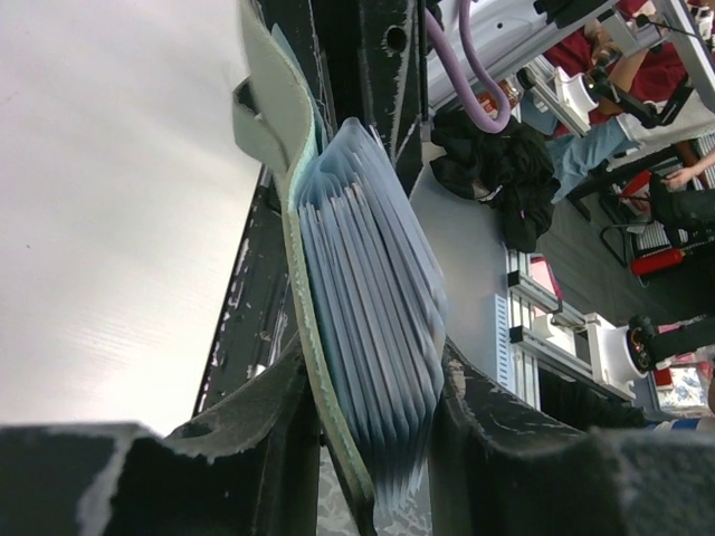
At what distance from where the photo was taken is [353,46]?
17.1 centimetres

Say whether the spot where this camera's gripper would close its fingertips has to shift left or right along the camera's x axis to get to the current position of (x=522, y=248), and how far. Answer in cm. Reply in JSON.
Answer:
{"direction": "right", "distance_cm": 31.6}

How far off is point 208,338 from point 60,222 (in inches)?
6.47

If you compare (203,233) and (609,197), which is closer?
(203,233)

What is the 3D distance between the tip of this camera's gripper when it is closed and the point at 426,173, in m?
0.713

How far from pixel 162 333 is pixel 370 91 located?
36.3cm

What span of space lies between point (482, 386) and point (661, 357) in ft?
3.342

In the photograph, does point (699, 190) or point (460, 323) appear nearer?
point (460, 323)

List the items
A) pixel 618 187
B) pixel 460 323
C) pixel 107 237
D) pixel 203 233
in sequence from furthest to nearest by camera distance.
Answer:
1. pixel 618 187
2. pixel 460 323
3. pixel 203 233
4. pixel 107 237

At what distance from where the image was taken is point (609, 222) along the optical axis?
405.8 cm

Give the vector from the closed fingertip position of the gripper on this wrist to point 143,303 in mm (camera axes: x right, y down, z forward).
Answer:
(-202, 13, 305)

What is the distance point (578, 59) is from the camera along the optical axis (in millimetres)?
1386

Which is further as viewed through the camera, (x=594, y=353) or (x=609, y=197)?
(x=609, y=197)

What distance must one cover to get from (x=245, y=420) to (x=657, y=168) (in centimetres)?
433.5

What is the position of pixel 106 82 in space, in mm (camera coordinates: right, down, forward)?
(-255, -189, 503)

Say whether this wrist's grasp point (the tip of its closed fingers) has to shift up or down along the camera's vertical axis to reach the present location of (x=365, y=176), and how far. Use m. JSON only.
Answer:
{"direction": "up", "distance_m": 0.039}

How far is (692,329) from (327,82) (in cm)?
98.0

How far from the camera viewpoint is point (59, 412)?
38.6 cm

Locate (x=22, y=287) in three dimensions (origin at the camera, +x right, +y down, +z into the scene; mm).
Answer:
(-267, 16, 397)

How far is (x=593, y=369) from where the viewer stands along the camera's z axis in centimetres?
95.4

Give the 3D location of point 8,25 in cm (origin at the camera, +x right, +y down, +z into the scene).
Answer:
(-32.0, -22.3, 45.8)

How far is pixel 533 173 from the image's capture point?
35.85 inches

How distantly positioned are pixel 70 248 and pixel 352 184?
40.9cm

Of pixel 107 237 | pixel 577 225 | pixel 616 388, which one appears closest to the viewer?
pixel 107 237

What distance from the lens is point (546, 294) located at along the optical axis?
92.2 cm

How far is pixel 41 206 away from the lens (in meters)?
0.426

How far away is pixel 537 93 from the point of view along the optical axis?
1.342m
